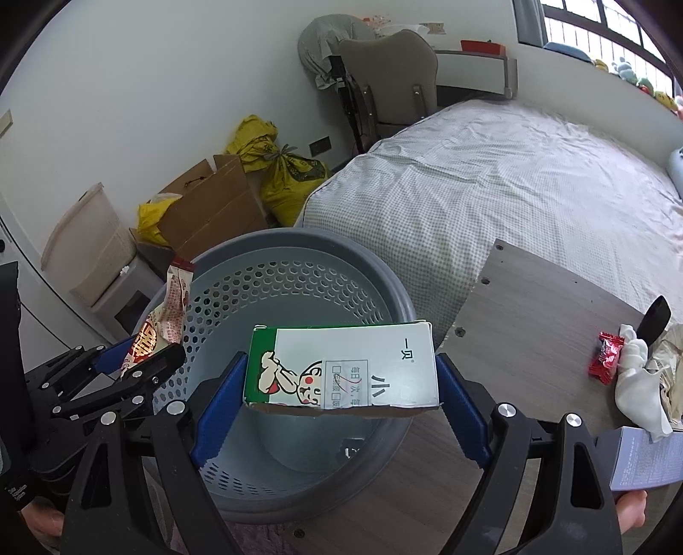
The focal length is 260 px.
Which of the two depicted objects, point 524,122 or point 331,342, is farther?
point 524,122

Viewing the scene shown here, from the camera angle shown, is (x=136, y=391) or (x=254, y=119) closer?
(x=136, y=391)

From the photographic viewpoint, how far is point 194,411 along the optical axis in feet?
0.230

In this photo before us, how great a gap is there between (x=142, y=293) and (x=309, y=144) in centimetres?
121.0

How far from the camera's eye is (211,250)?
258 mm

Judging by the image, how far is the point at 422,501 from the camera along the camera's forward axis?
0.367ft

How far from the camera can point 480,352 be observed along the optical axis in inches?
6.56

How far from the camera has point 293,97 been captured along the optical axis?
45.17 inches

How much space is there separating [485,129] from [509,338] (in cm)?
81.0

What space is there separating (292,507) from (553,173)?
76.3 centimetres

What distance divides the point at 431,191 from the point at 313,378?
1.505 feet

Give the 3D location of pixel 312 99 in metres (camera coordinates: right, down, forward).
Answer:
(-0.168, -1.075, 1.231)

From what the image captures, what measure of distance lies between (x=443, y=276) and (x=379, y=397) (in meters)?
0.301

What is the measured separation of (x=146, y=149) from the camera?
29.95 inches

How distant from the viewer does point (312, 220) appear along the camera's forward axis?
20.32 inches

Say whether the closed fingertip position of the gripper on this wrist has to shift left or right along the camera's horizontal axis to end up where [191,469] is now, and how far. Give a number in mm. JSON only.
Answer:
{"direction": "left", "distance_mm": 40}

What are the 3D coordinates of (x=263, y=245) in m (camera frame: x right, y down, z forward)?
(-0.084, -0.043, 0.270)

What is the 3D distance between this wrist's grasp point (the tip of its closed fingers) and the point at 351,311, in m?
0.159

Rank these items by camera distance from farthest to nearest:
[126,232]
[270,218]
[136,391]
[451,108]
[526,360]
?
1. [270,218]
2. [451,108]
3. [126,232]
4. [526,360]
5. [136,391]

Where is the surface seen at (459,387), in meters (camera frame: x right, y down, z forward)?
(0.044, 0.038, 0.086)

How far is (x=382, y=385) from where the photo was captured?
0.317 ft

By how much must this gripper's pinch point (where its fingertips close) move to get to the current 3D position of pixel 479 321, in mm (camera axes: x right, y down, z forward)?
(105, -9, 53)

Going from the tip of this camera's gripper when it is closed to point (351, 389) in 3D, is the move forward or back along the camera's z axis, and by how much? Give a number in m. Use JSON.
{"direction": "back", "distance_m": 0.032}

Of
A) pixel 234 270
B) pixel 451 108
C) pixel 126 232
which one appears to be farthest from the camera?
pixel 451 108

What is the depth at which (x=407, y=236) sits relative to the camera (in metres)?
0.399

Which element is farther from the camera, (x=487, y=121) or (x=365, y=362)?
(x=487, y=121)

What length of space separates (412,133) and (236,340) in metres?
0.742
